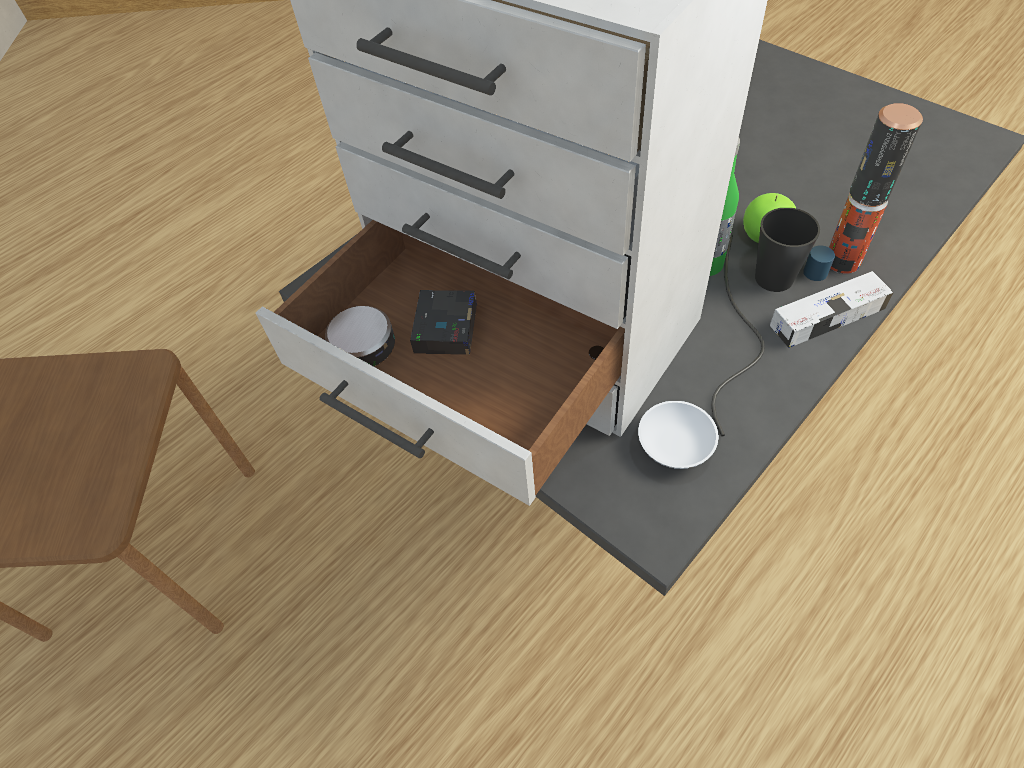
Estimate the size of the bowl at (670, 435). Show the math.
Actual size: about 10.2 cm
Opposite edges: (639, 435), (717, 435)
Apparent size = 717 - 639 = 78 px
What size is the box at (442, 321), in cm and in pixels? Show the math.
Actual size: about 7.6 cm
Opposite edges: (414, 321), (473, 322)
Apparent size = sqrt((473 - 414)^2 + (322 - 321)^2) = 59 px
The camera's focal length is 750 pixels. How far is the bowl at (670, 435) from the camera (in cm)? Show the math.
Depth = focal length * actual size / apparent size = 750 * 10.2 / 78 = 98.1 cm
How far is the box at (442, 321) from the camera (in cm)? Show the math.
Depth = focal length * actual size / apparent size = 750 * 7.6 / 59 = 96.6 cm
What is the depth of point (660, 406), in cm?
101.3
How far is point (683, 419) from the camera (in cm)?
101.9
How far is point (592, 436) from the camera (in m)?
1.02
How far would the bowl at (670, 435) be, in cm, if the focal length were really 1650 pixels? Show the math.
Depth = focal length * actual size / apparent size = 1650 * 10.2 / 78 = 215.8 cm
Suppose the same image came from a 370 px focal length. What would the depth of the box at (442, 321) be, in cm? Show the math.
Depth = focal length * actual size / apparent size = 370 * 7.6 / 59 = 47.7 cm
